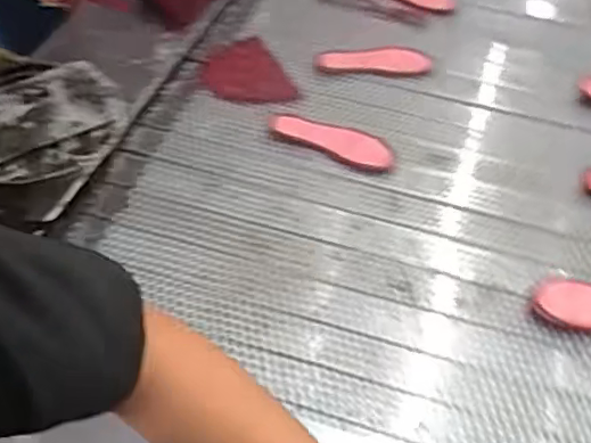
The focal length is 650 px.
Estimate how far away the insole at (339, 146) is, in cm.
111.9
